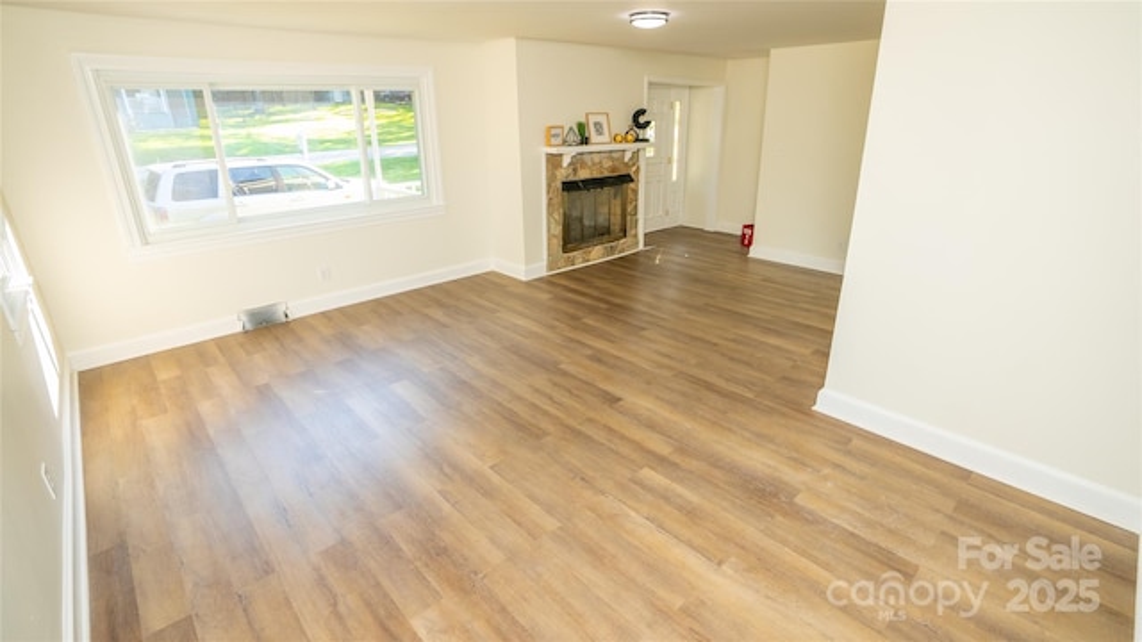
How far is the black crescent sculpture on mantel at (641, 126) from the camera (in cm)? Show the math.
Endpoints: (643, 107), (639, 141)
Physical size ≈ 38.1 cm
Size in the image = √((643 - 639)² + (141 - 107)²) = 34 px
Focal length ≈ 540 px
Depth = focal length × physical size / size in the image = 540 × 38.1 / 34 = 605.1 cm
